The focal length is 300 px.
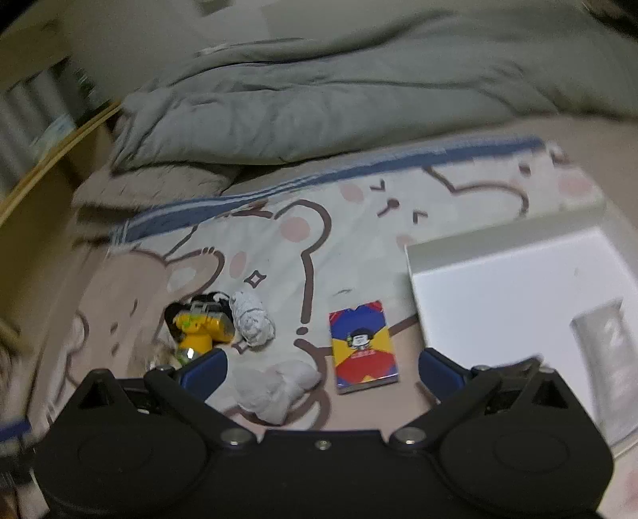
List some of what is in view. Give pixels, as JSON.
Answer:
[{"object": "silver packet", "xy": [610, 343]}]

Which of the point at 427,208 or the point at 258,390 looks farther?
the point at 427,208

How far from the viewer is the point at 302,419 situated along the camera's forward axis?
0.887 ft

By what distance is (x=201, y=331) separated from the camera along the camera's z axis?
0.341 metres

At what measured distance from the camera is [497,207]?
0.375m

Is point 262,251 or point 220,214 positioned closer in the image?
point 262,251

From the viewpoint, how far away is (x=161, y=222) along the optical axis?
554 millimetres

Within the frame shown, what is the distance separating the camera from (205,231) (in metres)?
0.515

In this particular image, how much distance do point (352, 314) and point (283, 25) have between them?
3.471 feet

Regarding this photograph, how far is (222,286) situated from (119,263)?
0.301 metres

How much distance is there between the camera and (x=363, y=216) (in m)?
0.419

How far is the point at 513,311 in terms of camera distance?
27.3 centimetres

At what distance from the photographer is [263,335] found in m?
0.329

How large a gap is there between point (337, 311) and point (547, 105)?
732 millimetres

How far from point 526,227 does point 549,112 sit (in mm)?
523

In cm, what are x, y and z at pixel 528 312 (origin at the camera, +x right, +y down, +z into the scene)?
(21.9, 3.8, 26.6)

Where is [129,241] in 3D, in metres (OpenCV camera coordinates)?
(-0.445, -0.081, 0.564)

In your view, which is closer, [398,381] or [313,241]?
[398,381]
